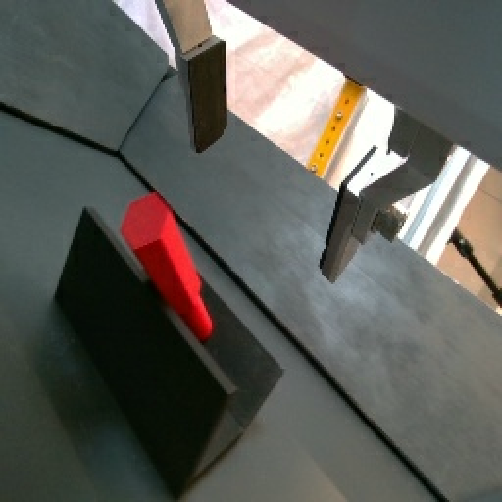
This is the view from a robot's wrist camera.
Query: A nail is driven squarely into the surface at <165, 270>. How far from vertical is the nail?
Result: 62°.
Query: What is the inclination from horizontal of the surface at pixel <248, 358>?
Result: 52°.
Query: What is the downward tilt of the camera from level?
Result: 12°.
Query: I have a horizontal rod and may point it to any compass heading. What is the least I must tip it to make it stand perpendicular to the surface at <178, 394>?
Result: 1°.
